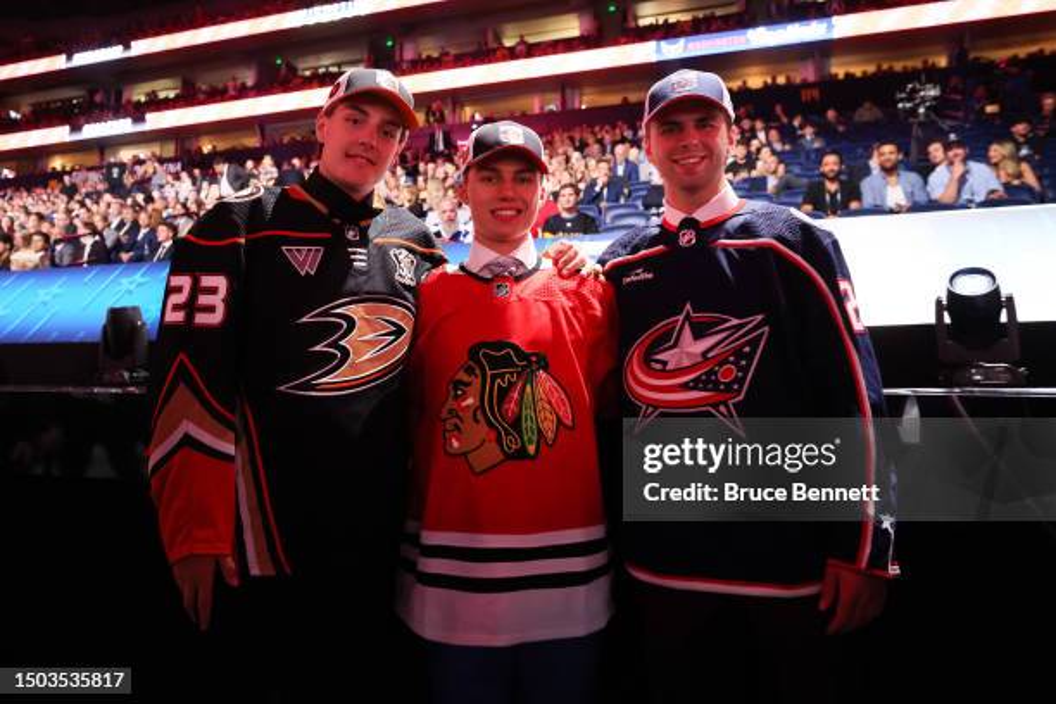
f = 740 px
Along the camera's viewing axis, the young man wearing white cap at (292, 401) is 1.51 metres out.
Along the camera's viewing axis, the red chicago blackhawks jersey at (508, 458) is 1.48 metres out.
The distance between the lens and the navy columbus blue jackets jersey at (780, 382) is 1.50 metres.
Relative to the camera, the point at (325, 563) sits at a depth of 1.51 metres.
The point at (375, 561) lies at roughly 1.55 metres from the camera.
